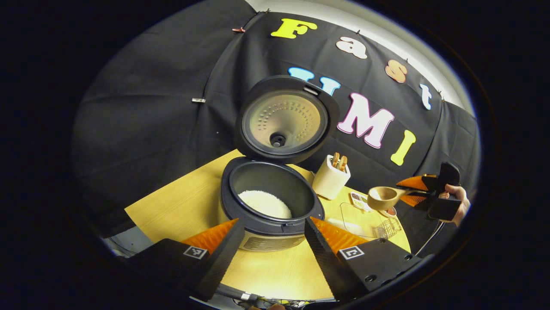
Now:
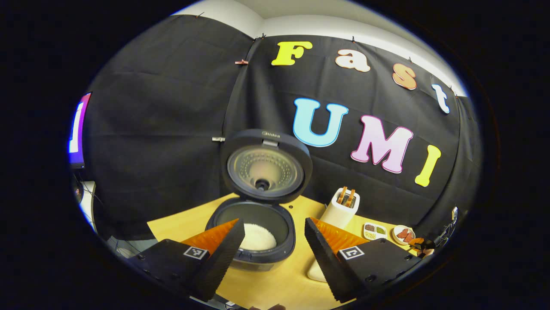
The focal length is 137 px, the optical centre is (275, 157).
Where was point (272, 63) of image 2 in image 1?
[272, 34]
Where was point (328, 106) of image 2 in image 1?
[322, 78]
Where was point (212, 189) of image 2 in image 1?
[186, 158]
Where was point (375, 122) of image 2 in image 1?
[362, 100]
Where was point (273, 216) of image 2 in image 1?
[289, 179]
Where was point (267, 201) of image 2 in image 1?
[277, 160]
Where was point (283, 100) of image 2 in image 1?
[276, 67]
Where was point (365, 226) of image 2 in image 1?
[352, 194]
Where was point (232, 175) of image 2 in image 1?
[246, 128]
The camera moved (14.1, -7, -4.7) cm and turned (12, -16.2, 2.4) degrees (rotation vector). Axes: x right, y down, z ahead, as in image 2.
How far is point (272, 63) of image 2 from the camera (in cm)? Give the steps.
Same point in image 1: (272, 34)
Lens distortion: too large to triangulate
Depth ≈ 82.5 cm
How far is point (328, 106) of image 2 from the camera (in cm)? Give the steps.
Same point in image 1: (322, 78)
Lens distortion: too large to triangulate
Depth ≈ 71.9 cm
